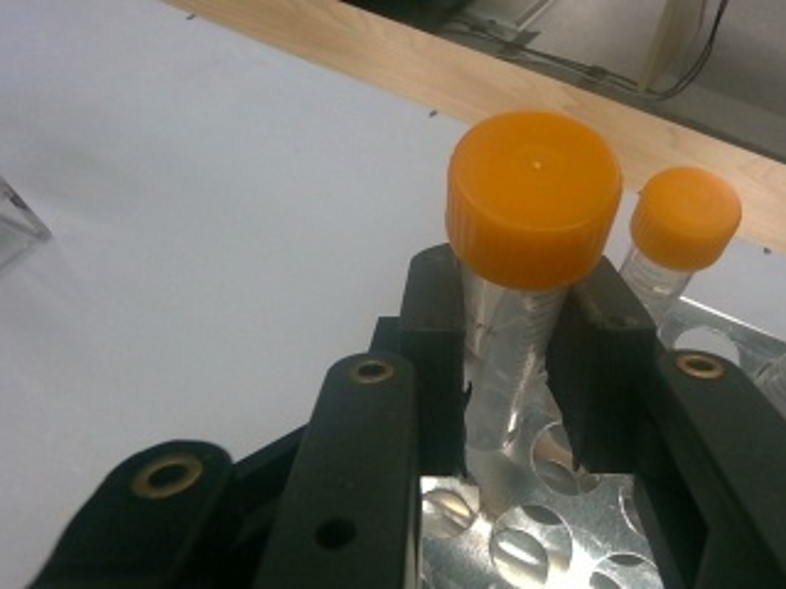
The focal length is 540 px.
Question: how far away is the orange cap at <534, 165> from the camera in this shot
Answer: 5.5cm

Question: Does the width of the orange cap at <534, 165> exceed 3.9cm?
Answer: no

